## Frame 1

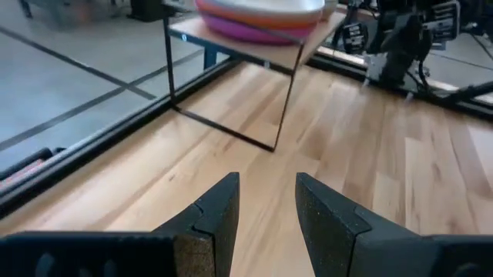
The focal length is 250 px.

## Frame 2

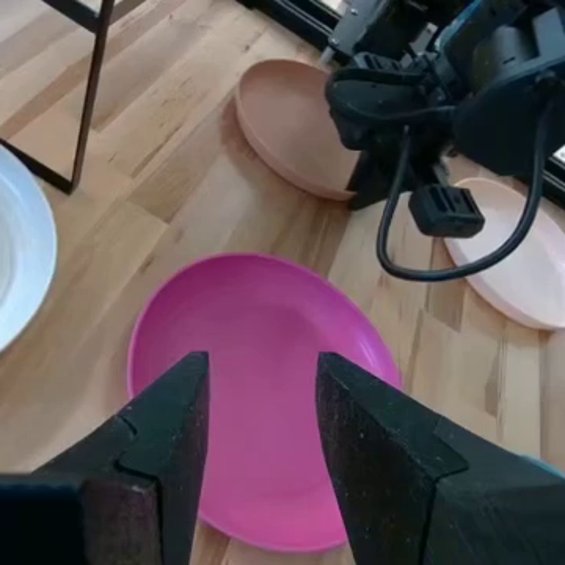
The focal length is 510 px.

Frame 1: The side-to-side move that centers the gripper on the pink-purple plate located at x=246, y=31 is 1.3 centimeters to the left.
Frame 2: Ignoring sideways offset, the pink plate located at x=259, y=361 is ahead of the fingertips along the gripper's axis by 22.0 centimeters.
